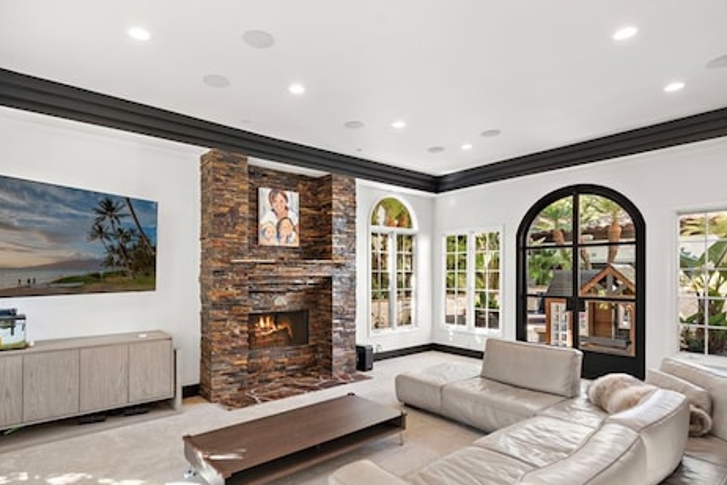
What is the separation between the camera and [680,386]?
2692mm

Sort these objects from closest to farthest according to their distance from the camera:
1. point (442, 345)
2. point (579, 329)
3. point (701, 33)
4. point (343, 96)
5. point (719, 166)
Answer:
point (701, 33)
point (343, 96)
point (719, 166)
point (579, 329)
point (442, 345)

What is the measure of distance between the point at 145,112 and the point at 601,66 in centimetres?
413

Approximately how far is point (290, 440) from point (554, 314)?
4834 millimetres

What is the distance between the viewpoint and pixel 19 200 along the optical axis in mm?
3535

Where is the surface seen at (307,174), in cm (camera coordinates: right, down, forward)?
(-83, -96, 589)

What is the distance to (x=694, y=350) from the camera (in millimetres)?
5067

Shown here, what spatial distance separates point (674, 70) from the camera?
3.70 metres

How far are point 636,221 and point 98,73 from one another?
6.18 meters

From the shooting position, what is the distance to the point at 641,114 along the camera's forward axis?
15.3 ft

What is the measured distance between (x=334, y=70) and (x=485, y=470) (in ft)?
10.1

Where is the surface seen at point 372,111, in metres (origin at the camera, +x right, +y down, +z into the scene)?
(0.07, -1.34, 4.34)

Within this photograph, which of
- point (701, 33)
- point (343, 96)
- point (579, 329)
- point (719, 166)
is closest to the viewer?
point (701, 33)

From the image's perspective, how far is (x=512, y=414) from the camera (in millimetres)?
3340

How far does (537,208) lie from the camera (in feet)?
21.1

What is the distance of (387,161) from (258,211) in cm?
215

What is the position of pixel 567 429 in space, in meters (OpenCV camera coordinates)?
(1.36, 1.27, 2.77)

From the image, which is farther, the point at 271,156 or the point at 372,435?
the point at 271,156

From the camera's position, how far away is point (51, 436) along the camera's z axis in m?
3.21

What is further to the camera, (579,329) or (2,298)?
(579,329)

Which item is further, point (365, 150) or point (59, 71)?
point (365, 150)

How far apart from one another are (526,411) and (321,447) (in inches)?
65.3

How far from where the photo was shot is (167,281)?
451 centimetres
